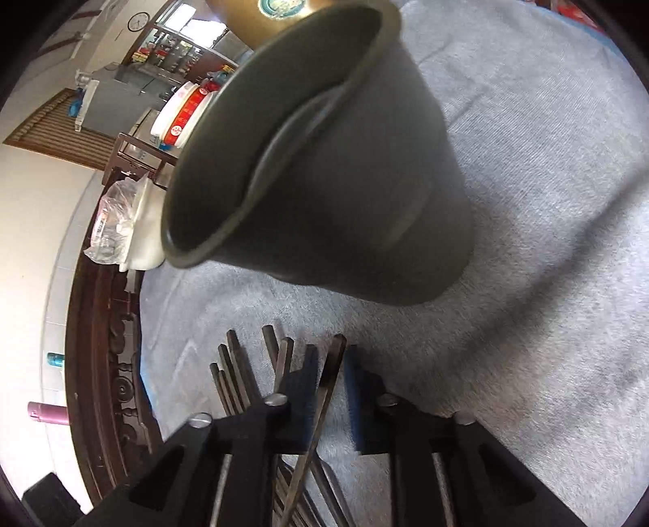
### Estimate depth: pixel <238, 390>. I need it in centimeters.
18.5cm

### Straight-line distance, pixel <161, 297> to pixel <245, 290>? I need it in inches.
11.6in

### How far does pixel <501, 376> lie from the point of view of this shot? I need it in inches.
3.5in

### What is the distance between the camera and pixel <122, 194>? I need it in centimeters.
29.9cm

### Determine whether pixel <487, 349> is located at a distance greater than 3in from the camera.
yes

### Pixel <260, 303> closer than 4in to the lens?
no

